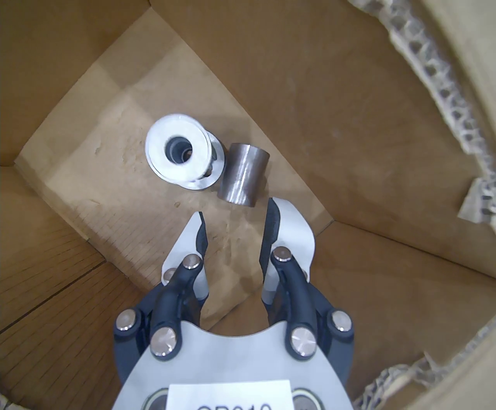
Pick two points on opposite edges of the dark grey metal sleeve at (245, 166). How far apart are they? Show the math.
Physical size ≈ 5.2 cm
Edge pixels: (236, 204), (251, 145)
Size in the image = √((251 - 236)² + (204 - 145)²) = 61 px
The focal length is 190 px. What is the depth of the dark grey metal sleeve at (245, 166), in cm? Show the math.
Distance = focal length · physical size / size in the image = 190 · 5.2 / 61 = 16.2 cm
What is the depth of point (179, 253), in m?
0.09
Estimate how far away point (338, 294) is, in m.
0.14
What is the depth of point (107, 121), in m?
0.18
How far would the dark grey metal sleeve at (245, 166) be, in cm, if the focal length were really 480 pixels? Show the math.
Distance = focal length · physical size / size in the image = 480 · 5.2 / 61 = 40.9 cm
